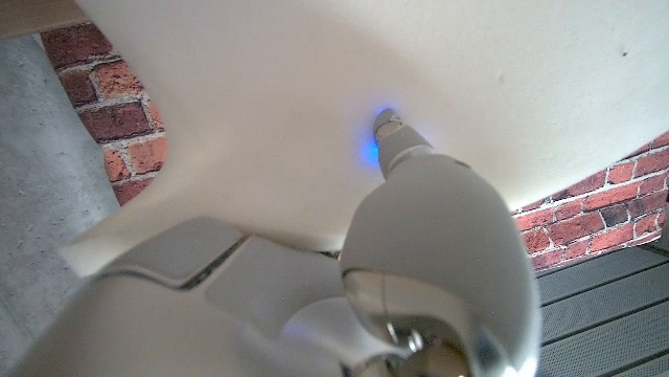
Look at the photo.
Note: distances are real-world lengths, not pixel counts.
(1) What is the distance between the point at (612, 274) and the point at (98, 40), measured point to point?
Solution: 101 inches
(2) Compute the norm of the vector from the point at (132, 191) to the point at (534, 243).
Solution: 42 inches
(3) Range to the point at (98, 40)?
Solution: 17 inches
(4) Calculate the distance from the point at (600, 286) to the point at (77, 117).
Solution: 97 inches
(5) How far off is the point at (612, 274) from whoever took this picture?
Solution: 59 inches
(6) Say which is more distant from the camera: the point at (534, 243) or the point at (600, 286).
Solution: The point at (600, 286)
